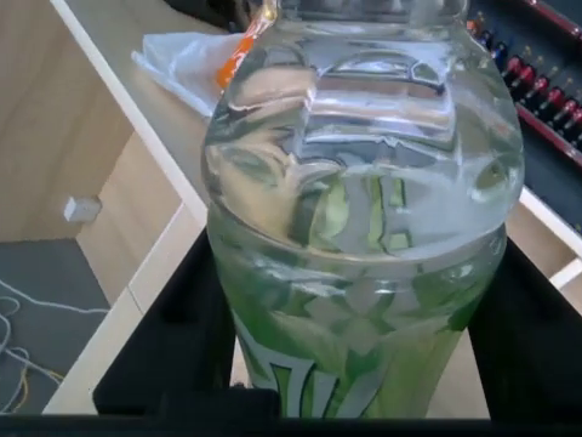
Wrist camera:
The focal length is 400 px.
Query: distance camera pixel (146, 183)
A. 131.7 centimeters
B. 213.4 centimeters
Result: A. 131.7 centimeters
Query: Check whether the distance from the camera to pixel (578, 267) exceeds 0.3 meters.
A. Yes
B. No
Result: A. Yes
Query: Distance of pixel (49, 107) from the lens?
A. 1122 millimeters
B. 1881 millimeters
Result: A. 1122 millimeters
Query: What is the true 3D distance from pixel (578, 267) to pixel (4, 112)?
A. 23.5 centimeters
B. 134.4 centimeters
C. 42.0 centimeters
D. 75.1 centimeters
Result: B. 134.4 centimeters
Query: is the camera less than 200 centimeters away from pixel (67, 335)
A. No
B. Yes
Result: B. Yes
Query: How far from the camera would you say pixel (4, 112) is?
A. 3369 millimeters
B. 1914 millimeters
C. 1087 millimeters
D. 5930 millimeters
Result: C. 1087 millimeters
